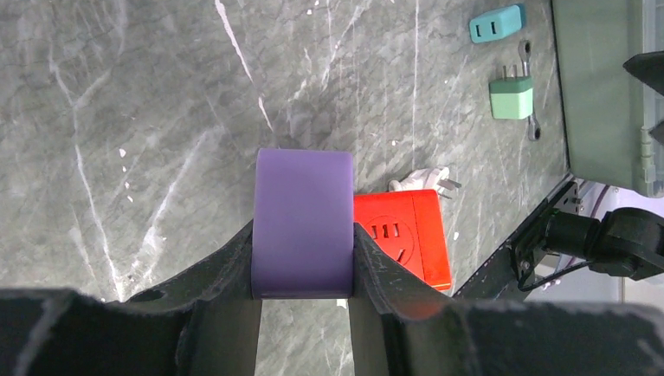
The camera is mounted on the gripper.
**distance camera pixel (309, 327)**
0.342 meters

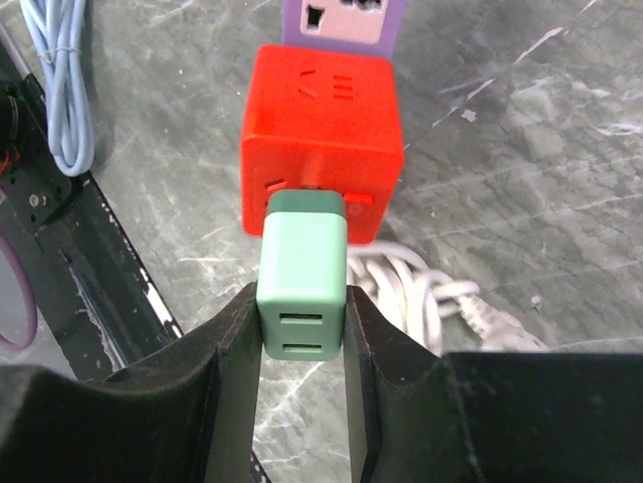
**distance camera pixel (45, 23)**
0.332 meters

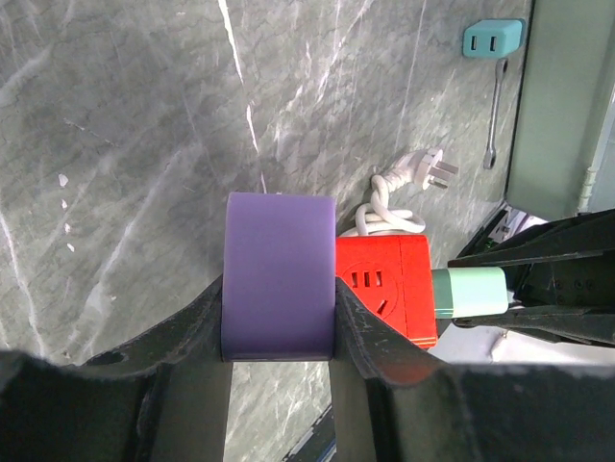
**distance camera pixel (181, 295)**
0.232 meters

